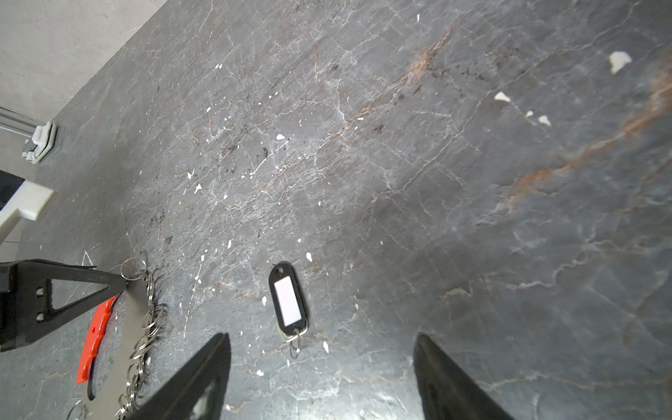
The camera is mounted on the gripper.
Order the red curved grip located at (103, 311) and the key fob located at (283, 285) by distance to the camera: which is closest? the key fob
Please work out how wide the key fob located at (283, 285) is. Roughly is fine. approximately 23 millimeters
